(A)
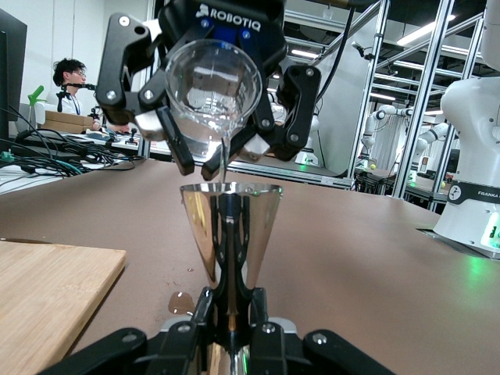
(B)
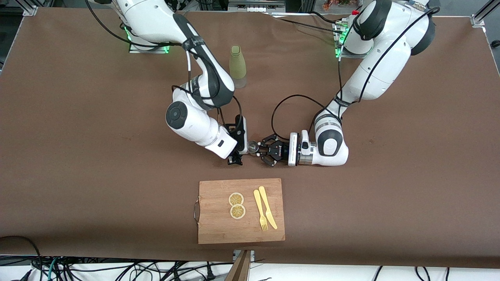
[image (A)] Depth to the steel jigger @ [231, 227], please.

12.5 cm

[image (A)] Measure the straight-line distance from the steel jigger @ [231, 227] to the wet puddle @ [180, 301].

21.7 cm

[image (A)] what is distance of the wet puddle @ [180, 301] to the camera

30.7 cm

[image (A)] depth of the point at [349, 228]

72.5 cm

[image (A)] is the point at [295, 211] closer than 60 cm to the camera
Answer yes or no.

No

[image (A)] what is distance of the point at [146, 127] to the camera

20.2 cm

